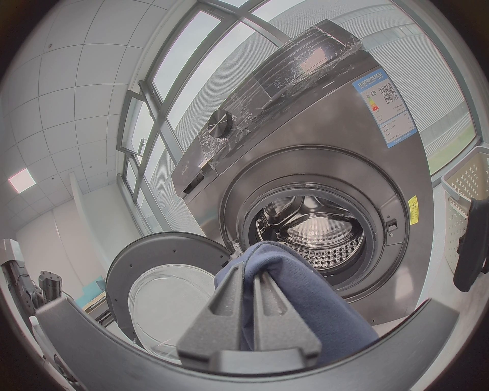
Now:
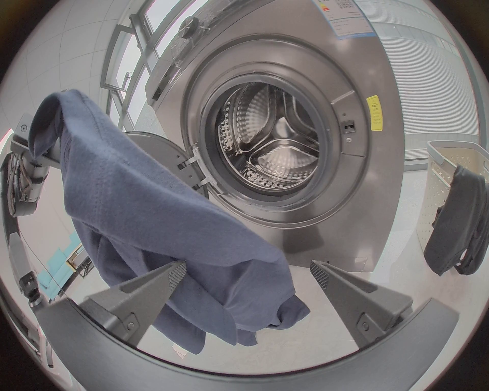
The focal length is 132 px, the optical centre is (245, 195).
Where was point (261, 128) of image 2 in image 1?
[289, 204]
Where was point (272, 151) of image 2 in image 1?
[302, 223]
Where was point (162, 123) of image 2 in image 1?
[196, 217]
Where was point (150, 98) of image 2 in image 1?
[180, 190]
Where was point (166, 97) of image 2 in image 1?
[201, 194]
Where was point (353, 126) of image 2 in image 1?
[395, 223]
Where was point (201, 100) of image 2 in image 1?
[243, 205]
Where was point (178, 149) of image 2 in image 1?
[220, 247]
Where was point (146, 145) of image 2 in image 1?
[187, 249]
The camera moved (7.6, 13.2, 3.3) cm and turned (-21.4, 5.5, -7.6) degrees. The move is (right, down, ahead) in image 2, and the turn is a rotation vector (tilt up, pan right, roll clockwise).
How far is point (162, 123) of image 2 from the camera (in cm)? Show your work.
Match in image 1: (196, 217)
Lens distortion: too large to triangulate
Estimated depth ≈ 37.0 cm
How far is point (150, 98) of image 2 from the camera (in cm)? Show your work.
Match in image 1: (180, 190)
Lens distortion: too large to triangulate
Estimated depth ≈ 31.1 cm
